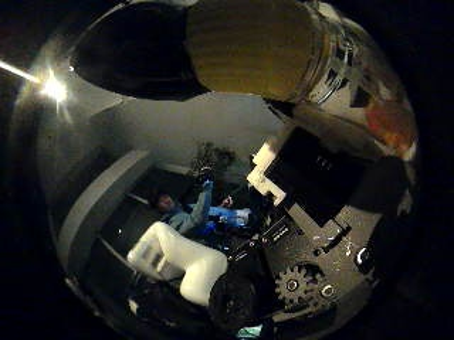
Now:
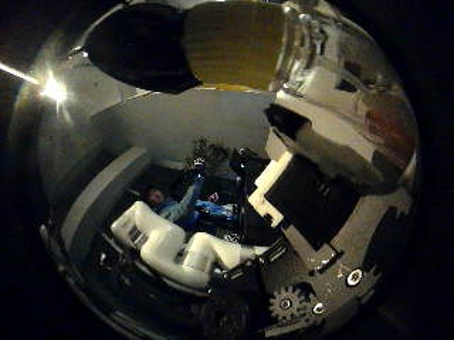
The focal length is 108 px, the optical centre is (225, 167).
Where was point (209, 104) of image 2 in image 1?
[217, 105]
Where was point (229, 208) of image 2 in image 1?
[244, 215]
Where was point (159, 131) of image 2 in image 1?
[163, 133]
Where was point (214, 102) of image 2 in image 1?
[223, 104]
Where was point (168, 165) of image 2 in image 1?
[171, 168]
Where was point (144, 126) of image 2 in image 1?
[146, 128]
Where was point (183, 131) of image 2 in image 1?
[188, 133]
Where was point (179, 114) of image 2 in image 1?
[184, 115]
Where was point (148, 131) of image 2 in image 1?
[151, 132]
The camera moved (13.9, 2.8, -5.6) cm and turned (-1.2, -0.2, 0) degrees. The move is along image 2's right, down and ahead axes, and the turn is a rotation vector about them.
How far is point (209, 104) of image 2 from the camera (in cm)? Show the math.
Match in image 1: (217, 105)
Lens distortion: too large to triangulate
Estimated depth: about 163.4 cm
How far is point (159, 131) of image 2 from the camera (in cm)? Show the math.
Match in image 1: (163, 133)
Lens distortion: too large to triangulate
Estimated depth: about 217.5 cm
